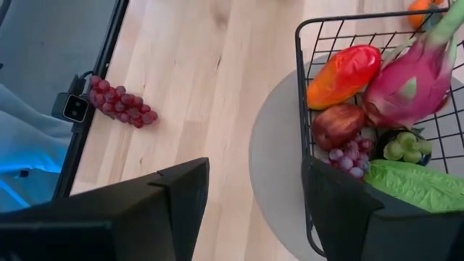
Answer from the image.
Operator: Quick check: width of the red round fruit located at [338, 125] in cm? A rough figure will do.
Robot: 5
Operator: Okay, and how long is the red round fruit located at [338, 125] in cm? A rough figure will do.
Robot: 8
Operator: Teleop here, how wide is the red-orange mango located at [344, 69] so I can set the jaws in cm? A rough figure will do.
Robot: 6
Operator: Not the pixel distance, the real one: how far is the red-orange mango located at [344, 69] from the pink dragon fruit located at [413, 80] in cm? A rough figure will do.
Robot: 8
Operator: Which sits in front relative to the camera, the round grey mat located at [272, 160] or the pink dragon fruit located at [413, 80]?
Robot: pink dragon fruit
Operator: how far away is the red round fruit located at [338, 125] from the camera in this shot
Measure in cm. A rough figure will do.
Robot: 32
